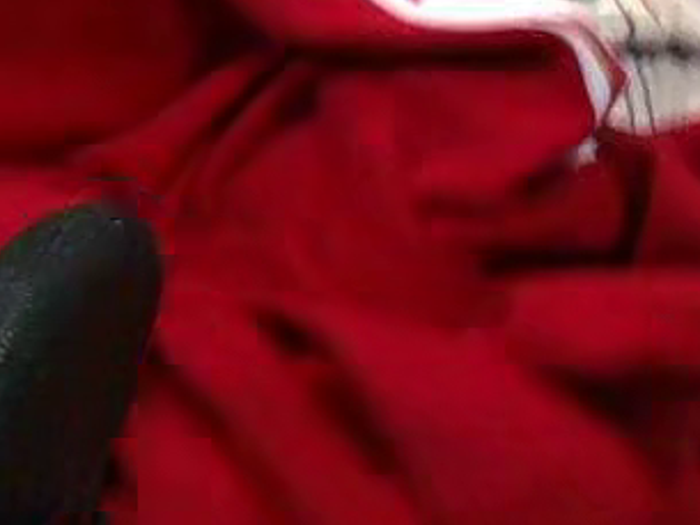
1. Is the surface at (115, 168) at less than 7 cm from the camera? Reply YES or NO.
NO
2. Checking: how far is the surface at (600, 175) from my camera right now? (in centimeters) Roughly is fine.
14 cm
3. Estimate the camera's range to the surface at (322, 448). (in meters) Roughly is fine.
0.11 m
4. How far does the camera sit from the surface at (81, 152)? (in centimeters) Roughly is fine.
17 cm
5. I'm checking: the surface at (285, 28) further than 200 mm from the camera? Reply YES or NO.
NO
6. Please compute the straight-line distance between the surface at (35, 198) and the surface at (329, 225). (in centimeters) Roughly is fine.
6 cm
